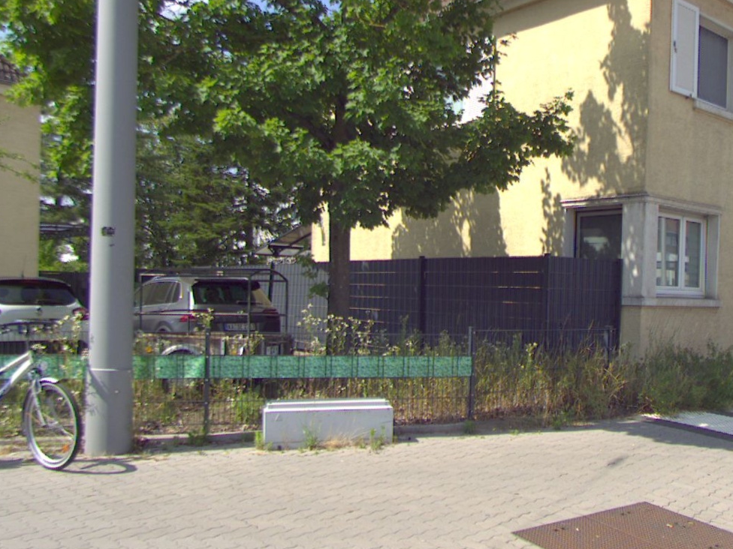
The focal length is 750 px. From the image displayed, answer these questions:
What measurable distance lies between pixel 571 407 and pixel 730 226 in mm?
5747

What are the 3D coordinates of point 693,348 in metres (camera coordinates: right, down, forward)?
(4.91, 1.07, 10.71)

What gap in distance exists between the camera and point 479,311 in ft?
34.5

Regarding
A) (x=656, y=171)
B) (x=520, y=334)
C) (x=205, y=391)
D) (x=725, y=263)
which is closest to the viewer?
(x=205, y=391)

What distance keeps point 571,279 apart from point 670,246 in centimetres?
247

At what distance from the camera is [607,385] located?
8.02 metres

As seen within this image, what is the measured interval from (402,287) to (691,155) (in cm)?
484

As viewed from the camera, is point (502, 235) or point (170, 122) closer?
point (170, 122)

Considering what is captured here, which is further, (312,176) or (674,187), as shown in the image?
(674,187)

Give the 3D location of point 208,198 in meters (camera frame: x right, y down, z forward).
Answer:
(-7.45, -3.48, 36.86)

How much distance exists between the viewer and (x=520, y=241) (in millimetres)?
12075

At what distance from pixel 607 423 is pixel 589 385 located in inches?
16.5

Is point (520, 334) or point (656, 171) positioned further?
point (656, 171)

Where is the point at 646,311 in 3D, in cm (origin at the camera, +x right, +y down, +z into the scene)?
(396, 50, 1018)

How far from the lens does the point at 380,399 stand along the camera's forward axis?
7.73 metres

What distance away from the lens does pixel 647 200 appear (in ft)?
33.3

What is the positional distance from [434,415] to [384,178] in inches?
107

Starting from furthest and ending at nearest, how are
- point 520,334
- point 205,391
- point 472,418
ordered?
1. point 520,334
2. point 205,391
3. point 472,418

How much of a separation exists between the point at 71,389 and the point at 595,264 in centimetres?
680

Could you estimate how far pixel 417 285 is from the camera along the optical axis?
11676 millimetres

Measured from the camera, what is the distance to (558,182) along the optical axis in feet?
37.5

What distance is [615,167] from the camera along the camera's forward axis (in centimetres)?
1056

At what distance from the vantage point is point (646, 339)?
33.3 ft
